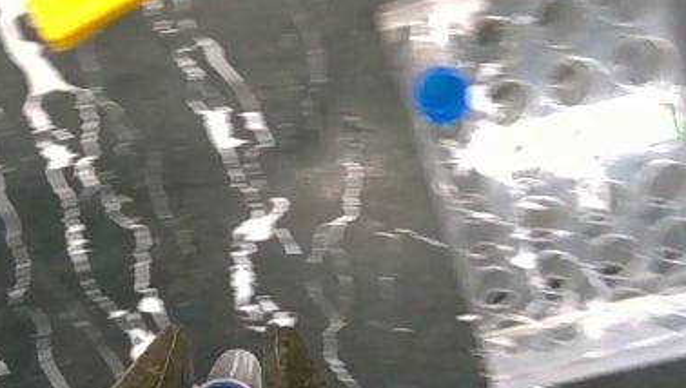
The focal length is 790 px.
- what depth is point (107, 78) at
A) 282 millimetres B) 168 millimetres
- A
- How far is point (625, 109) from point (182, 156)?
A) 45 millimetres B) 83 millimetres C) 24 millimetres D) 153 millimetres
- D
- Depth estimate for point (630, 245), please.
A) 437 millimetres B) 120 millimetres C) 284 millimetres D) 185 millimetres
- C
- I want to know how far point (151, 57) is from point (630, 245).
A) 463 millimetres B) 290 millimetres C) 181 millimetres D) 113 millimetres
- C
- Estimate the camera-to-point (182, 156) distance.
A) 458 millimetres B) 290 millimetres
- B
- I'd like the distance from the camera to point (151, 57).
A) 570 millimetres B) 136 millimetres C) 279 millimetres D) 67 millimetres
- C
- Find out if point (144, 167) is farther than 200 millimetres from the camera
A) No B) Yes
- B
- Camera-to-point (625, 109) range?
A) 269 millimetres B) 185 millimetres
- A
